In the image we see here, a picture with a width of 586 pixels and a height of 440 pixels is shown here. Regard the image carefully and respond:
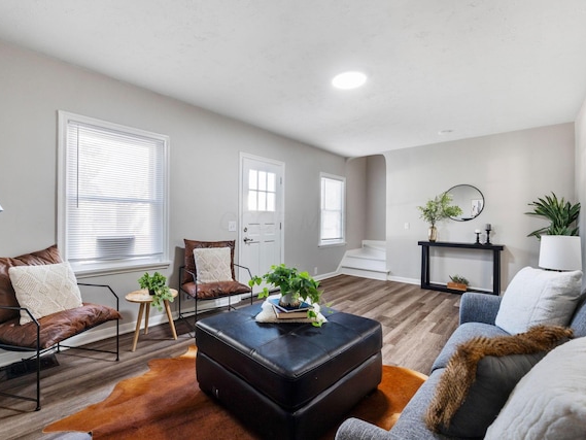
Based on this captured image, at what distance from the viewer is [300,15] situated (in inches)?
77.5

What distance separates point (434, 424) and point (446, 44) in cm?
253

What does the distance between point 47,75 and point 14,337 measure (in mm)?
2103

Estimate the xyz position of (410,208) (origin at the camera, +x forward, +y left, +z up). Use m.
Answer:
(5.50, -2.17, 0.21)

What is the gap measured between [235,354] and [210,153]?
8.87 ft

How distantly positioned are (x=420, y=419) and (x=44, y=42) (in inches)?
133

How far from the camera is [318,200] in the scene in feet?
18.3

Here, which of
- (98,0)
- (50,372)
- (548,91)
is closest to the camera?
(98,0)

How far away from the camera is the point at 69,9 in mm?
1880

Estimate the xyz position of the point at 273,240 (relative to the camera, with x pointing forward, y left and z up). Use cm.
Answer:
(463, 32, -33)

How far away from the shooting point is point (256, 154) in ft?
14.1

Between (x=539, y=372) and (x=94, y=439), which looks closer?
(x=539, y=372)

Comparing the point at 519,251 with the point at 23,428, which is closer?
the point at 23,428

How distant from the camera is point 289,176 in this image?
492 cm

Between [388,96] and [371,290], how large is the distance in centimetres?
304

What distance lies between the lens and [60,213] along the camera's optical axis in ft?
8.27

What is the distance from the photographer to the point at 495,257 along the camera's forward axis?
448cm

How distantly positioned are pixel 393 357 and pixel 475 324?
2.57ft

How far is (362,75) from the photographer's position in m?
2.76

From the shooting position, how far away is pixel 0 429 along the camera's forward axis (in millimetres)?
1578

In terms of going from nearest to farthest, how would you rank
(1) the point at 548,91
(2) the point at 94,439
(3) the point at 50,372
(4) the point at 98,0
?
(2) the point at 94,439, (4) the point at 98,0, (3) the point at 50,372, (1) the point at 548,91

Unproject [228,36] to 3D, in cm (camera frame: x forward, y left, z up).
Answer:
(219, 49, 138)

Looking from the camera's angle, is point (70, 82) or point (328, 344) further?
point (70, 82)
